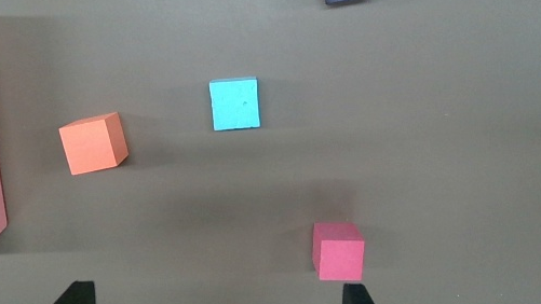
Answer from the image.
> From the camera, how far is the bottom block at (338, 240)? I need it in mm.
555
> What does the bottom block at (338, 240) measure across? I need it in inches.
2.6
